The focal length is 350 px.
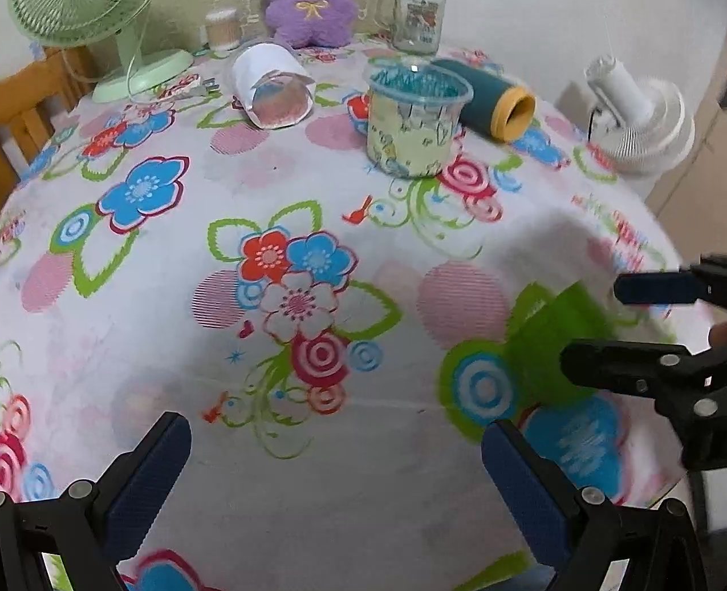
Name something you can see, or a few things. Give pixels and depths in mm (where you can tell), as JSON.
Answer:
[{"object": "glass jar", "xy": [419, 12]}, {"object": "patterned plastic cup", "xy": [413, 126], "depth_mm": 211}]

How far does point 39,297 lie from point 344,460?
241mm

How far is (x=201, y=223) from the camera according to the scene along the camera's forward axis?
21.6cm

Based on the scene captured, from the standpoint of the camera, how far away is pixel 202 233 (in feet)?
0.695

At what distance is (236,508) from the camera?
125mm

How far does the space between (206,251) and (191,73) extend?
37.9 cm

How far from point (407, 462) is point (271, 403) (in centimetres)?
6.9

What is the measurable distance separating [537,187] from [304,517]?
0.959ft

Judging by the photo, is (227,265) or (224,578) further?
(227,265)

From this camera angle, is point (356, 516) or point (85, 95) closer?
point (356, 516)

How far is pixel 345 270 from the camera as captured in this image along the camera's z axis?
20.1 cm

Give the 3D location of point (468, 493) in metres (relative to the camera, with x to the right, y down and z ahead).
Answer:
(0.050, 0.089, 0.137)

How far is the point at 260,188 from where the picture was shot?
238 millimetres

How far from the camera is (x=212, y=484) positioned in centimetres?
13.0

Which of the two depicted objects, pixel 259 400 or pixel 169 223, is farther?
pixel 169 223

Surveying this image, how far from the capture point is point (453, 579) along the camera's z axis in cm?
11.4

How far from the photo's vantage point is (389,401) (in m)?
0.160

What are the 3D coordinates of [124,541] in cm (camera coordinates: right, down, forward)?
(-5.4, 5.6, 5.2)
